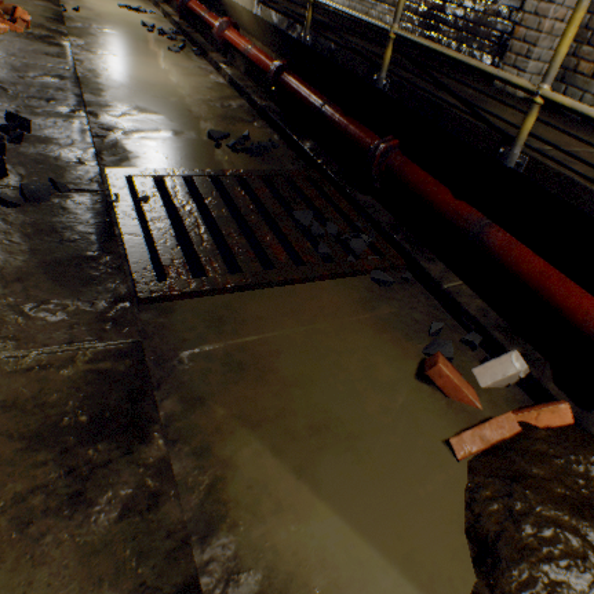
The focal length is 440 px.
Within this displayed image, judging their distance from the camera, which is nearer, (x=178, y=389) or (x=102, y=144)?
(x=178, y=389)

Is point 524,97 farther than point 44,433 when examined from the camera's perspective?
Yes

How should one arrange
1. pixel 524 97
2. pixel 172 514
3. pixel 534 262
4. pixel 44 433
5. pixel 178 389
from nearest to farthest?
pixel 172 514, pixel 44 433, pixel 178 389, pixel 534 262, pixel 524 97

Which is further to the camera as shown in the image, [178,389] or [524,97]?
[524,97]

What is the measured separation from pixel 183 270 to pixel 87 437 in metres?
1.08

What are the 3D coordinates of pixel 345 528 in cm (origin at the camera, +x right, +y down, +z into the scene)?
(17, 77, 151)

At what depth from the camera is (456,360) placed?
2.24 metres

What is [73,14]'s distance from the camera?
6.84 meters

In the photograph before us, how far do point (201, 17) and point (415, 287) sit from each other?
587 centimetres

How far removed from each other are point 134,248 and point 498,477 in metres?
2.05

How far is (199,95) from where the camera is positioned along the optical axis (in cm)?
490

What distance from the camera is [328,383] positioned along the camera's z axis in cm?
199

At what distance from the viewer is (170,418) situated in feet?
5.74

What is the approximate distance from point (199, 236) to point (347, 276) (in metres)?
0.92

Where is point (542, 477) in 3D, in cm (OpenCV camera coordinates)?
(94, 69, 163)

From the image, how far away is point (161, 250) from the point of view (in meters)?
2.51

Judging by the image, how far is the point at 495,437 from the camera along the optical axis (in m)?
1.79

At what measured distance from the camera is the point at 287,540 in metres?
1.46

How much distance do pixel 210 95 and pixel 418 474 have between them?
15.2 feet

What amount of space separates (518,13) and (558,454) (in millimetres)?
3439

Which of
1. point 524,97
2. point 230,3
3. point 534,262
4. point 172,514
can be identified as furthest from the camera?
point 230,3

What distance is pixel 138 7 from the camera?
324 inches

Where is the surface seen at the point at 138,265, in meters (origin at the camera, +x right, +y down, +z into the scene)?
(-0.79, -0.17, 2.35)
